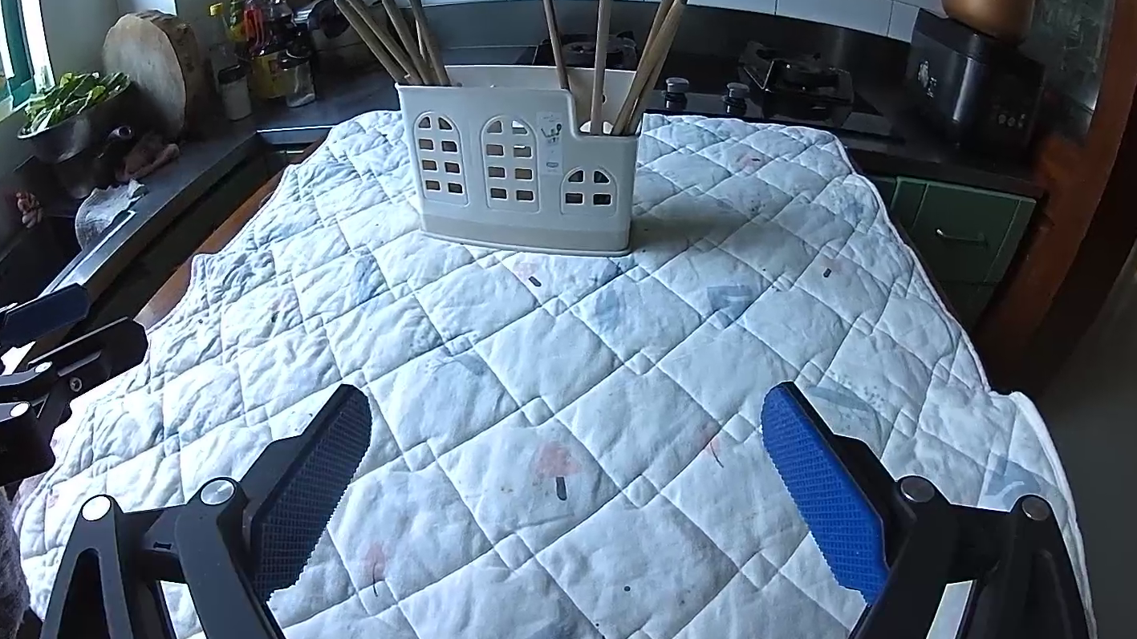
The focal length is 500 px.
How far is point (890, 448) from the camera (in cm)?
25.0
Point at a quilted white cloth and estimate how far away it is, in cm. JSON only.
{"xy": [566, 543], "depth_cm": 22.3}
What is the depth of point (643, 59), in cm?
29.9
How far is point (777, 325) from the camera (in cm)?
34.7
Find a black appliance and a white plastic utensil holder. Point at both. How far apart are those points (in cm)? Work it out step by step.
Black appliance: pixel (972, 83), depth ≈ 64.4 cm
White plastic utensil holder: pixel (508, 171), depth ≈ 38.8 cm
Gap across the image ≈ 84.5 cm
Depth gap = 64.4 - 38.8 = 25.6 cm
Total distance = sqrt(gap across the image^2 + depth gap^2) = sqrt(84.5^2 + 25.6^2) = 88.3 cm
